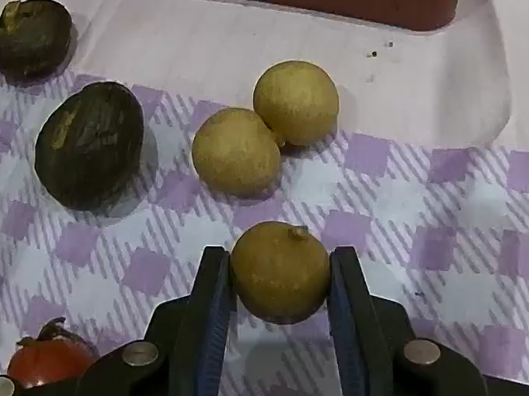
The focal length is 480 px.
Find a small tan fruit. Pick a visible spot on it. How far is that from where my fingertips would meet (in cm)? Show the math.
Where the fingertips would meet: pixel (281, 271), depth ≈ 12.9 cm
Small tan fruit: pixel (278, 265), depth ≈ 10.8 cm
Forward = object depth − fingertip depth = 10.8 − 12.9 = -2.1 cm
Right of the fingertips ≈ -0.1 cm
Down from the fingertips ≈ -0.7 cm
Total distance = √(forward² + right² + down²) = √((-2.1)² + (-0.1)² + (-0.7)²) = 2.2 cm
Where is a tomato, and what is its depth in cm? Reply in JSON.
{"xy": [53, 357], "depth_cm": 10.2}
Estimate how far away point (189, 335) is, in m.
0.084
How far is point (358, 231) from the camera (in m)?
0.131
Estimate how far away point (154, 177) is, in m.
0.145
